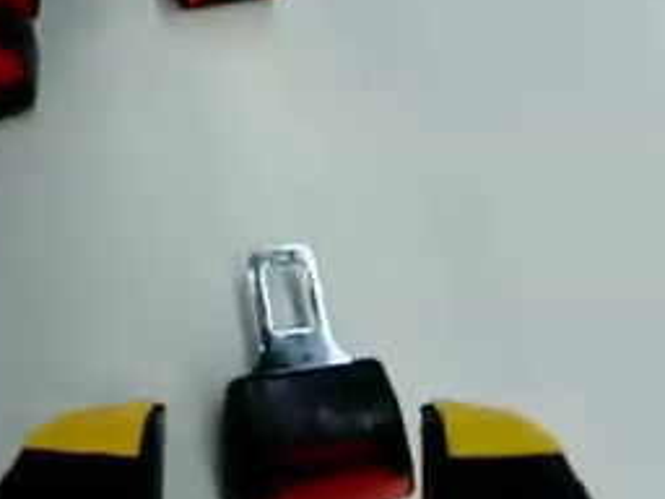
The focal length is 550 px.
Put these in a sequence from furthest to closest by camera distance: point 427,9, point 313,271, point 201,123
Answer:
point 427,9 → point 201,123 → point 313,271

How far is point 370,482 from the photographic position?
0.142 m

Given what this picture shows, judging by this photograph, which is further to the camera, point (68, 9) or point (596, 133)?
point (596, 133)

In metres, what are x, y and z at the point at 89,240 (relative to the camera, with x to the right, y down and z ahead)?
(-0.084, -0.001, 0.179)

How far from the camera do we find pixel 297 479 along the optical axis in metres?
0.137

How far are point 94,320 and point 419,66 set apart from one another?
7.08 inches

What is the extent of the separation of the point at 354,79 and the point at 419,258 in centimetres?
8.7

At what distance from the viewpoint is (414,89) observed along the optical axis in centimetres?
23.9

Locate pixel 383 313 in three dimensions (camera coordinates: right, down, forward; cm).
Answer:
(1.8, 2.2, 19.2)

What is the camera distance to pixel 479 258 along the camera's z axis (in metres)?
0.209

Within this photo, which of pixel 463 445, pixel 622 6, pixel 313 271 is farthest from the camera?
pixel 622 6

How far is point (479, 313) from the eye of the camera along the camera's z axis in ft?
0.655

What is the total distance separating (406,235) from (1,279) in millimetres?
148

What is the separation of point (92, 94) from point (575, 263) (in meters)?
0.214

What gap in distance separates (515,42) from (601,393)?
184mm

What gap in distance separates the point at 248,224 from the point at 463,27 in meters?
0.162

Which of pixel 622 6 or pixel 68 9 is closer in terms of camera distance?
pixel 68 9

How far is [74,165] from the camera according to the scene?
0.620 ft

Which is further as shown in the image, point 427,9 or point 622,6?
point 622,6

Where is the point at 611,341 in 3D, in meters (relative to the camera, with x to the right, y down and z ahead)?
(0.116, 0.042, 0.206)

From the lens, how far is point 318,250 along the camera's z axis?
0.644 ft

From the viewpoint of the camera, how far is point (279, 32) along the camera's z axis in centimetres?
23.7

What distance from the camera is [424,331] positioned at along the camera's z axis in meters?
0.192
